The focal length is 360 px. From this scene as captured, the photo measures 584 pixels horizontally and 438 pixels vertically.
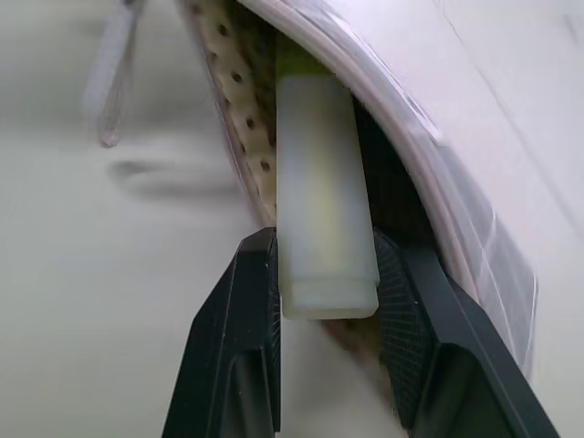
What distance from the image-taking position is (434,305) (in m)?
0.063

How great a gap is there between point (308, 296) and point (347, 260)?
0.012m

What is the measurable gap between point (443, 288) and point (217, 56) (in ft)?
0.310

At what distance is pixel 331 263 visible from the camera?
0.269 ft

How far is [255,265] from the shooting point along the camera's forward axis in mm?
73

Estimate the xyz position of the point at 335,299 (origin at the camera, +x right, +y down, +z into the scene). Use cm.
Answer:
(1.1, 1.8, 8.0)

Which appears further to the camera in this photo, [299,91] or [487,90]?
[487,90]

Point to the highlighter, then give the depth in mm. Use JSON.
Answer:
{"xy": [318, 210], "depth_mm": 88}

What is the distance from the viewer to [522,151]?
268 mm

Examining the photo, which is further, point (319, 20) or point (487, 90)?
point (487, 90)

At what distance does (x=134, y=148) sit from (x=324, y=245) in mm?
103

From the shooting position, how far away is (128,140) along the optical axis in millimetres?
150

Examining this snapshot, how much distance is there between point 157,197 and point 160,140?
28 mm

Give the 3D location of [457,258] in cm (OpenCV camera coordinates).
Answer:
(3.6, 0.9, 7.6)

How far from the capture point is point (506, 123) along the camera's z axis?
28.1cm

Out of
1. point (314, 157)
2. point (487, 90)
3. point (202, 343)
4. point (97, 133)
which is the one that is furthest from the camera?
point (487, 90)

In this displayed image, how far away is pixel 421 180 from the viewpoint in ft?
0.251

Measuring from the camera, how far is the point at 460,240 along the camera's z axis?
0.077m
